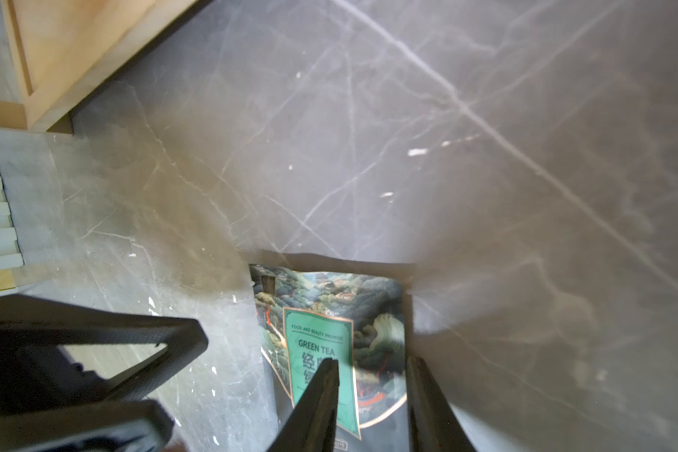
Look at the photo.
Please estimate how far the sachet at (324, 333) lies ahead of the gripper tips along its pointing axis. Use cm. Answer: 2.2
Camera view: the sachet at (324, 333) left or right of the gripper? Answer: left
